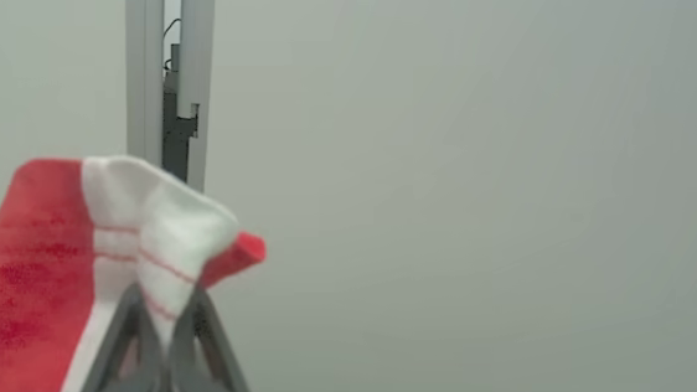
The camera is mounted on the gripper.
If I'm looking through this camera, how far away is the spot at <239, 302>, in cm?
69.9
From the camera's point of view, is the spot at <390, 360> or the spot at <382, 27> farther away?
spot at <390, 360>
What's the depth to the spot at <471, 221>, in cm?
69.2
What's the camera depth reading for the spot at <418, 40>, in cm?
63.7
